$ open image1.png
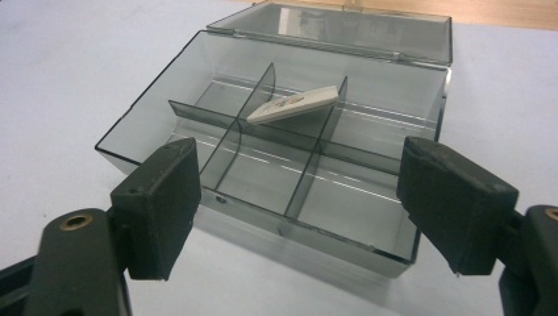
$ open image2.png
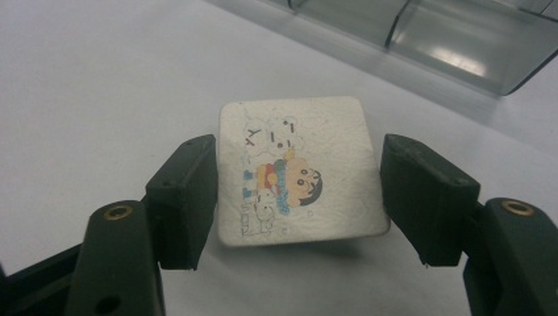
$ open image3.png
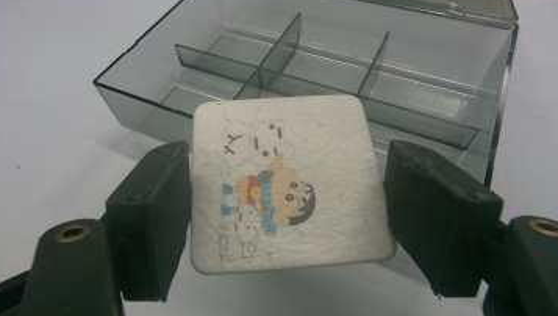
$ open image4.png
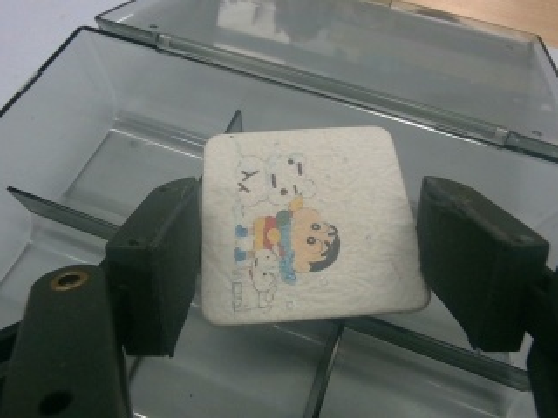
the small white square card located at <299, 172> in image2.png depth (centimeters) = 9.1
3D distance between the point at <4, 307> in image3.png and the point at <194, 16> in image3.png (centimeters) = 20.3
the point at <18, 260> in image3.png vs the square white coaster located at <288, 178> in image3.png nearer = square white coaster located at <288, 178> in image3.png
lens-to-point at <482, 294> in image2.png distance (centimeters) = 6.2
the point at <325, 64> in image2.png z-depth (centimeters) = 15.2
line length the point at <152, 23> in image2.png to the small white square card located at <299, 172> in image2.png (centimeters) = 13.8
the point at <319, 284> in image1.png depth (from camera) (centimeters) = 15.4
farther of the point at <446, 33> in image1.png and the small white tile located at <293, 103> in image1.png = point at <446, 33> in image1.png
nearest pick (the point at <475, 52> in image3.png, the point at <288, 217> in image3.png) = point at <288, 217> in image3.png
